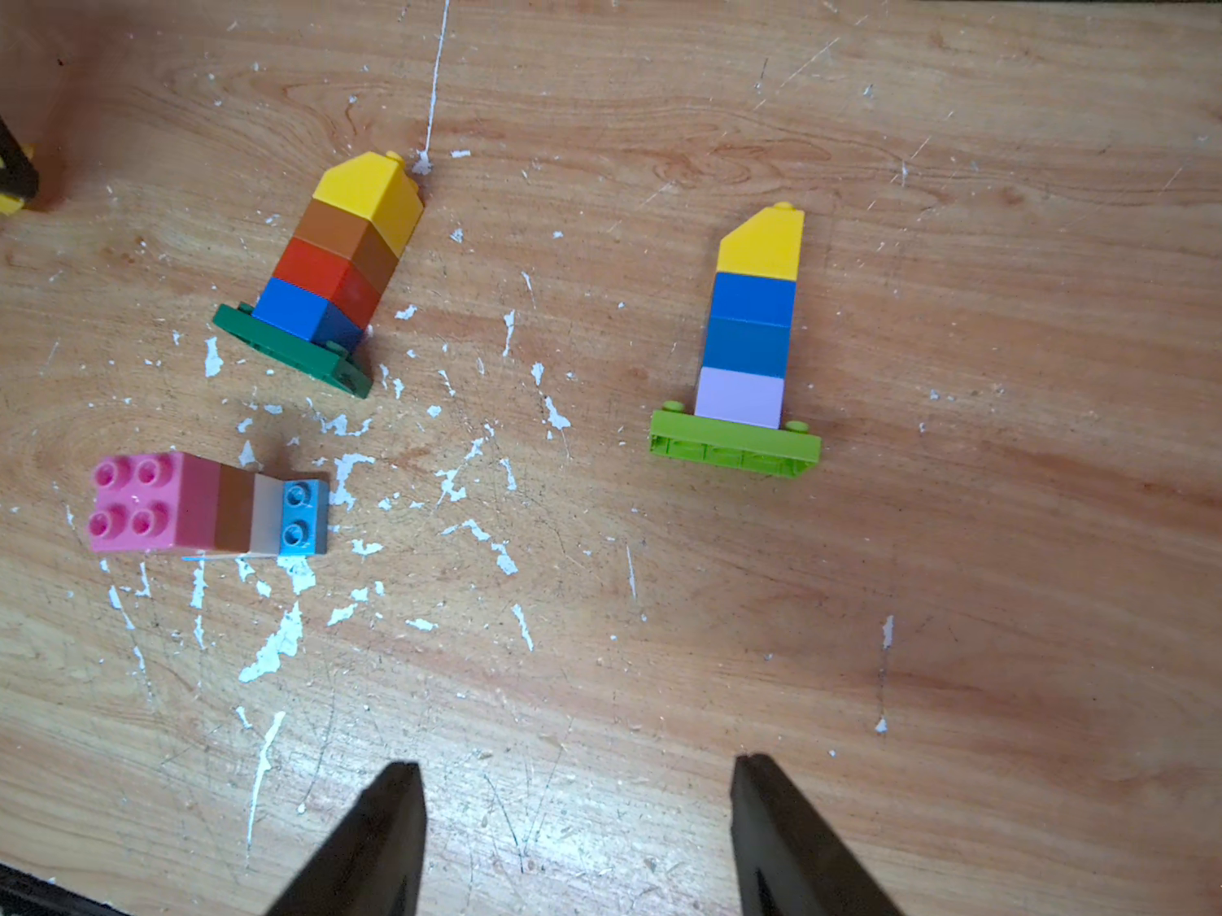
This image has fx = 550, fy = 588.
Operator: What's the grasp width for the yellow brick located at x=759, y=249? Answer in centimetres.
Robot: 2.9 cm
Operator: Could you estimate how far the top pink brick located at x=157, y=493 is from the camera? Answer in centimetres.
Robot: 19.1 cm
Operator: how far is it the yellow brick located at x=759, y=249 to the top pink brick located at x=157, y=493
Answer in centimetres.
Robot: 24.1 cm
